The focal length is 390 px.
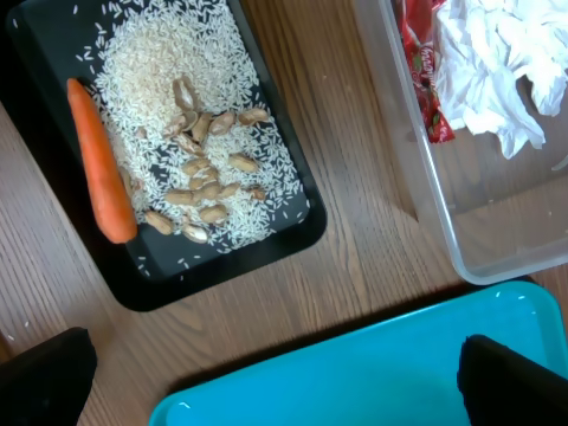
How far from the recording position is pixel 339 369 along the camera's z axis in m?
0.38

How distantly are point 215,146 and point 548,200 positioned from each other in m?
0.30

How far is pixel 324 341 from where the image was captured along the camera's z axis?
36.8 cm

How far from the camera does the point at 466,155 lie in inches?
13.23

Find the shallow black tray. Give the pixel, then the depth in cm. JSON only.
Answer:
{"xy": [255, 251], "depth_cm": 34.2}

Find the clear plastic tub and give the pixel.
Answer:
(431, 201)

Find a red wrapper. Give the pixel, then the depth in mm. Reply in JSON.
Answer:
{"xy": [419, 59], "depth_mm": 273}

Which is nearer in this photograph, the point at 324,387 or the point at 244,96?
the point at 244,96

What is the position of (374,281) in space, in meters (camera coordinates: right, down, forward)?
(0.085, 0.064, 0.362)

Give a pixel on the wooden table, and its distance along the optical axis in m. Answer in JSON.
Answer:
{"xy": [372, 253], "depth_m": 0.355}

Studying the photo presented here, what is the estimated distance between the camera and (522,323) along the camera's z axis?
37.8cm

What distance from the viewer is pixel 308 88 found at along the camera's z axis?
1.038 ft

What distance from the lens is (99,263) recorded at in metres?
0.32

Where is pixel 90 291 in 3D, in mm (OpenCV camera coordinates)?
(-179, 73, 351)

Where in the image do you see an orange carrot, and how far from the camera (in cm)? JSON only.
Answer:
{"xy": [101, 160], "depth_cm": 30.1}

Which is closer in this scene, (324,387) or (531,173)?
(531,173)

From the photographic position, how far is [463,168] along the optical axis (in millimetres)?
339

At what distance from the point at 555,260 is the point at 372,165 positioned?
0.493ft

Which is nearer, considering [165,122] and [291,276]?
[165,122]

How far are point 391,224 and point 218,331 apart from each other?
0.19m

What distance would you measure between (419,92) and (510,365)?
0.782 ft

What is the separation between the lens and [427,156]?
23.7 centimetres
